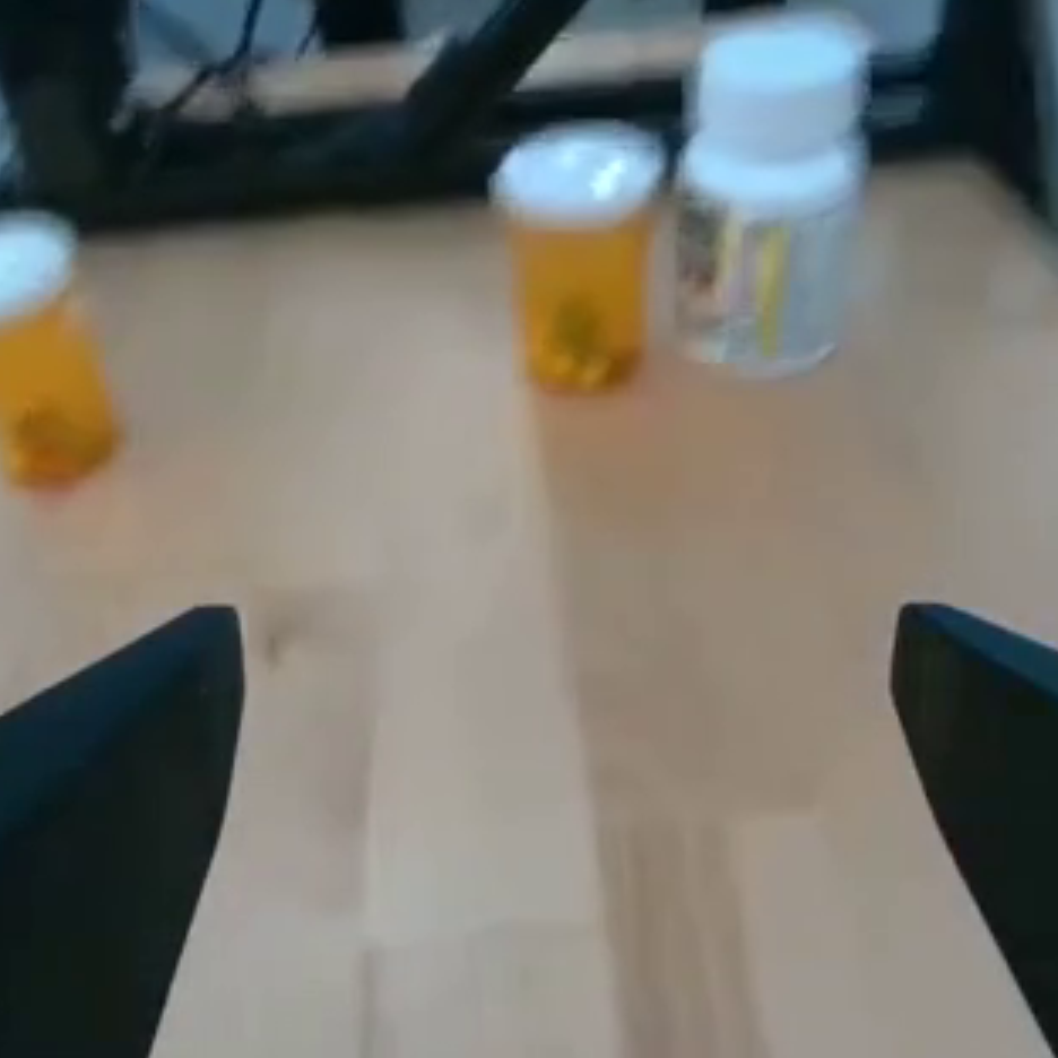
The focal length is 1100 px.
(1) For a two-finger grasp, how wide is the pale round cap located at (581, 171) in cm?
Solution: It measures about 4.6 cm.
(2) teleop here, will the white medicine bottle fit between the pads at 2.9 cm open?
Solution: nope
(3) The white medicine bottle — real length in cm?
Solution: I make the white medicine bottle about 9.9 cm.
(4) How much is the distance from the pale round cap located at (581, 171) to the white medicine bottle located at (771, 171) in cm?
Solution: About 5.1 cm.
